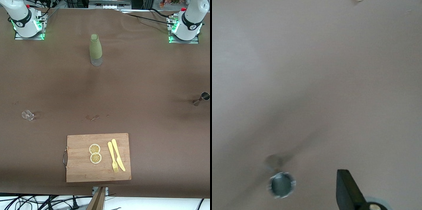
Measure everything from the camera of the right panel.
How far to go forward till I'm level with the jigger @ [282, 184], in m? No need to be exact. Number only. 0.36
